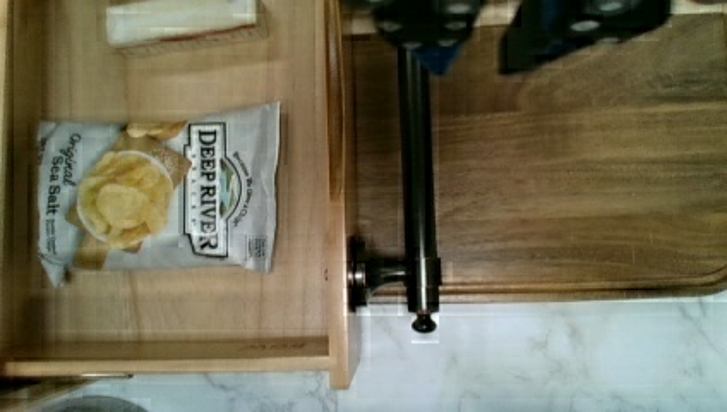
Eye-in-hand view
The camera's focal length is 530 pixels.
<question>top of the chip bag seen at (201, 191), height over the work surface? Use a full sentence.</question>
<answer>Measured up from the work surface, the highest point of the chip bag seen at (201, 191) is at 0.073 meters.</answer>
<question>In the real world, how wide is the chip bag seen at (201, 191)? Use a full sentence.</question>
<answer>Side to side, the width of the chip bag seen at (201, 191) is about 0.105 meters.</answer>
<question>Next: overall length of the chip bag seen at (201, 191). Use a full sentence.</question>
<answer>At full length, the chip bag seen at (201, 191) measures close to 0.166 meters.</answer>
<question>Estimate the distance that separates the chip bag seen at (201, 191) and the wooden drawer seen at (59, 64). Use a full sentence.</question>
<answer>The chip bag seen at (201, 191) and the wooden drawer seen at (59, 64) are 0.174 meters apart.</answer>
